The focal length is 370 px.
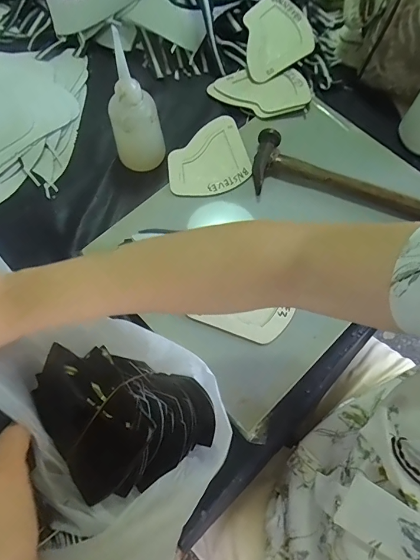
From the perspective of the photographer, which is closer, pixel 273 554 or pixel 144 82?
pixel 273 554

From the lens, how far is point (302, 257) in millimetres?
258

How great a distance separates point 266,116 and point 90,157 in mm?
260

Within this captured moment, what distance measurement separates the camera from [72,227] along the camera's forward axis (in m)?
0.49

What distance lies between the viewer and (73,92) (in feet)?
1.82

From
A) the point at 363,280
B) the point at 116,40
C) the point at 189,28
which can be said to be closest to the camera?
the point at 363,280

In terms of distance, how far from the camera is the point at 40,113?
1.722 ft

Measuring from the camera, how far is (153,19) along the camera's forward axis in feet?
1.81

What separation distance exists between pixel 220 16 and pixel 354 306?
530mm

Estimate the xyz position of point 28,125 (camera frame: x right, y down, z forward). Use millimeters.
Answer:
(-254, -217, 516)

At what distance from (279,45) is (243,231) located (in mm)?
450

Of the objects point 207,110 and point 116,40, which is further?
point 207,110

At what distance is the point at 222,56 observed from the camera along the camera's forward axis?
58.6cm

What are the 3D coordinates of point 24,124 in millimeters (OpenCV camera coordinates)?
(-260, -219, 516)

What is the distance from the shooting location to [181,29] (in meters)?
0.55

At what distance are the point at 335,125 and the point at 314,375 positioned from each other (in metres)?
0.37

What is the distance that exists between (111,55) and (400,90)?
45.8 cm

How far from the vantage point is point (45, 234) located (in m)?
0.48

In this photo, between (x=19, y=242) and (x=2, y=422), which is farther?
(x=19, y=242)

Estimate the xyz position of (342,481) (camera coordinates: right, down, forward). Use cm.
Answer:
(11.0, 16.7, 30.5)

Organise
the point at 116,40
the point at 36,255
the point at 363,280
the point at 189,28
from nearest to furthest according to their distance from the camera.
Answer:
the point at 363,280 < the point at 116,40 < the point at 36,255 < the point at 189,28

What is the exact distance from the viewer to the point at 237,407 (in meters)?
0.39

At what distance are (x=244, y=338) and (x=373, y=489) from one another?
0.678 ft
